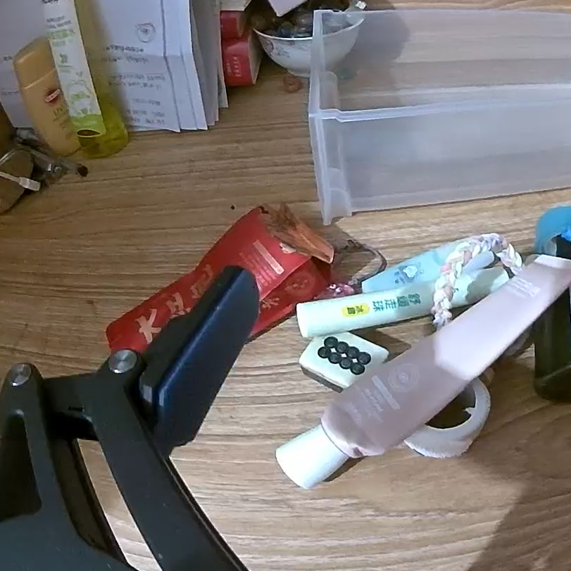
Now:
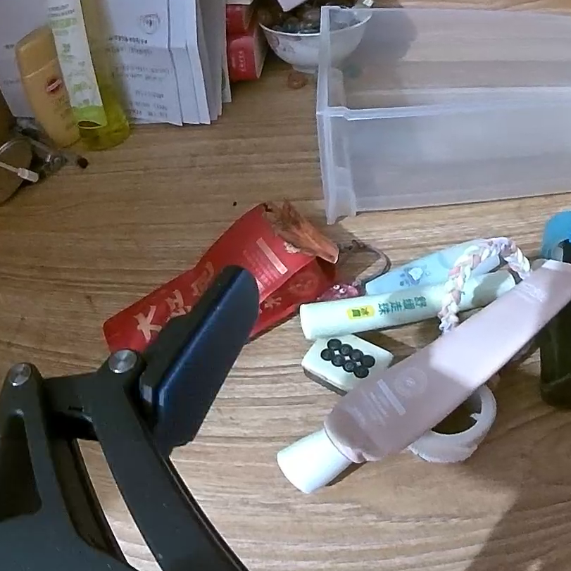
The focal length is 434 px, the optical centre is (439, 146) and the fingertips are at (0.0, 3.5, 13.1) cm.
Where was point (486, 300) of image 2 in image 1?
[480, 296]
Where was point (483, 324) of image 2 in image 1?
[476, 320]
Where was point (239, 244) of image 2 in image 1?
[236, 247]
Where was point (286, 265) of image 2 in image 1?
[283, 265]
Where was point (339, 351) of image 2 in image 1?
[336, 349]
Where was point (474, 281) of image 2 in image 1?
[467, 277]
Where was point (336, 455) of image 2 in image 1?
[333, 451]
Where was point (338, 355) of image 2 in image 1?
[334, 352]
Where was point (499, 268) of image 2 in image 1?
[494, 264]
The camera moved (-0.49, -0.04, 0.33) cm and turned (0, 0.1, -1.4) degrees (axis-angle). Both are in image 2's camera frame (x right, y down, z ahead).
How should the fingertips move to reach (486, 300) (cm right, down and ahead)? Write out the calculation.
Same point in image 1: (480, 296)
Lens distortion: too large to triangulate
Depth: about 20.1 cm
Right of the camera: about 2.3 cm
Down from the camera: about 7.5 cm
Offset = (right, down, depth) - fingertips = (2.3, 7.5, 20.1) - (0.0, 3.5, 13.1) = (2.3, 4.0, 7.0) cm
Between the fingers? no
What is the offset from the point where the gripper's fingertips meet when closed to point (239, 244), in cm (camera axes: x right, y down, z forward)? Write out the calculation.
Same point in image 1: (236, 247)
Lens distortion: too large to triangulate
Depth: about 19.9 cm
Right of the camera: about -10.1 cm
Down from the camera: about 5.0 cm
Offset = (right, down, depth) - fingertips = (-10.1, 5.0, 19.9) - (0.0, 3.5, 13.1) = (-10.1, 1.5, 6.8) cm
Between the fingers? no
